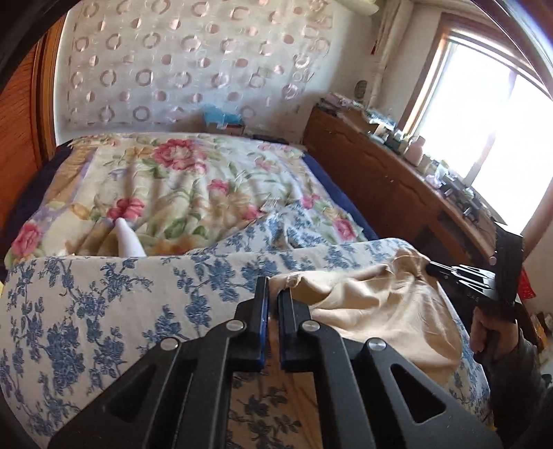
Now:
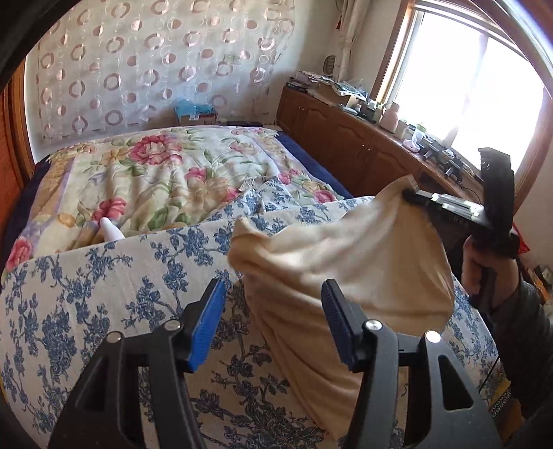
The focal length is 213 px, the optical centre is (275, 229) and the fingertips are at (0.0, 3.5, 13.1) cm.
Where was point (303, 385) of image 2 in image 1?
[313, 427]
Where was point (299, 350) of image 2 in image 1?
[314, 397]
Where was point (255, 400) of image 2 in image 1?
[266, 437]
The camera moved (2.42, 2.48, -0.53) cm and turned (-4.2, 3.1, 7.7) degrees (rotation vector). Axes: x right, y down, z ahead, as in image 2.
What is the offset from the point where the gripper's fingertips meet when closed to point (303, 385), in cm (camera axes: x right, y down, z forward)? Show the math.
In image 1: (313, 427)
Lens distortion: too large to triangulate
Depth: about 13.2 cm
Right of the camera: about 2.2 cm
Down from the camera: about 12.2 cm
Offset = (right, down, depth) - fingertips = (2.2, 12.2, 13.2) - (0.0, 3.5, 13.1) = (2.2, 8.7, 0.1) cm
If I closed now, would that point be between the fingertips? no
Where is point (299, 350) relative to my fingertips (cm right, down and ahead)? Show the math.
In image 1: (314, 397)
Lens distortion: too large to triangulate
Depth: about 14.5 cm
Right of the camera: about 1.9 cm
Down from the camera: about 9.4 cm
Offset = (right, down, depth) - fingertips = (1.9, 9.4, 14.5) - (0.0, 3.5, 13.1) = (1.9, 5.9, 1.4) cm
If I closed now, would that point be between the fingertips? no
